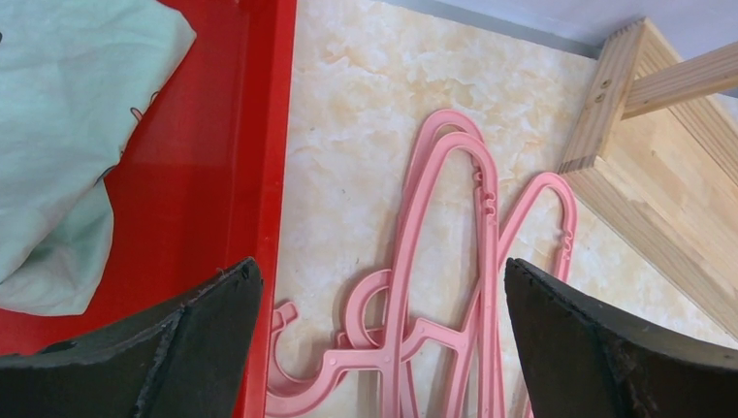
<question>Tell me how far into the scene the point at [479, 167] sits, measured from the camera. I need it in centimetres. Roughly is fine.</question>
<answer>Maybe 43 cm.</answer>
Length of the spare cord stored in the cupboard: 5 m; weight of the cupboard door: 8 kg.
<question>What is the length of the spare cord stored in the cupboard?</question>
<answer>The spare cord stored in the cupboard is 5 m long.</answer>
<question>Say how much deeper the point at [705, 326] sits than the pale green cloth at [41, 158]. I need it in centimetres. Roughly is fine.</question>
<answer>The point at [705, 326] is farther by 31 cm.</answer>
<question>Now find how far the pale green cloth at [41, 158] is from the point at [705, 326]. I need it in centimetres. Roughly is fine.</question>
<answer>About 75 cm, straight-line.</answer>
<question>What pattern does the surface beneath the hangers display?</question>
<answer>A marbled, stone-like pattern</answer>
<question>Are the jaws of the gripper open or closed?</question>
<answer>Open</answer>
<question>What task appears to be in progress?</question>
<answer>Possibly hanging up laundry</answer>
